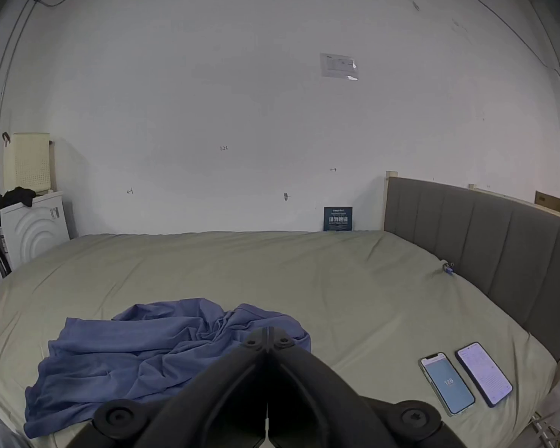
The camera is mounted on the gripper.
How far away does the spot at pixel (184, 198) sit from the point where this was shot? Report lengths in centimetres.
118.1
Estimate the camera's range to the spot at pixel (336, 87). Report lengths in centimetres.
106.4
Please report the distance between the lens and the spot at pixel (388, 143). Report lengths in centimetres.
115.5
Give me the range from the camera to the spot at pixel (231, 156). Report lengths in centimetres.
114.1
Is it the case that the spot at pixel (157, 189) is closer to the camera than the spot at pixel (102, 292)? (Y/N)
N
How far away from the viewer does the spot at pixel (310, 287) sit? Report lengths in centimetres.
59.3
Could you tell me how far apart the spot at pixel (310, 287) and the spot at pixel (184, 198) really are? Report lengths in centimetres.
93.6
Could you work out the distance between the spot at pixel (388, 143) and the spot at pixel (157, 189)? Report lengths in centimetres.
142.2
